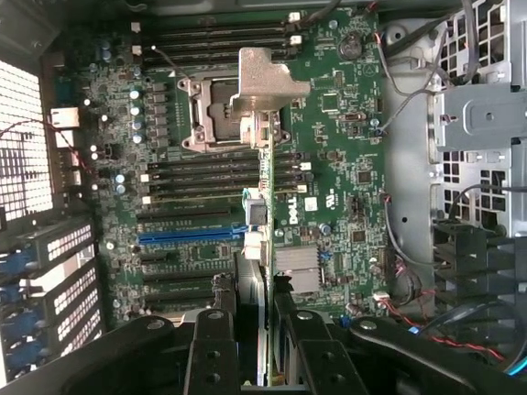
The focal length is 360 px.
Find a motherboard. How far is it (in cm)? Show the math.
Pixel: (151, 83)
Edges: (90, 174), (382, 160)
Size in pixels = sqrt((382 - 90)**2 + (174 - 160)**2) = 292 px
Real size ~ 28.1 cm
Distance = focal length * real size / size in pixels = 360 * 28.1 / 292 = 34.6 cm
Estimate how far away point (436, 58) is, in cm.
32.2
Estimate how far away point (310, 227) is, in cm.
35.4
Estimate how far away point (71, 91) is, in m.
0.34
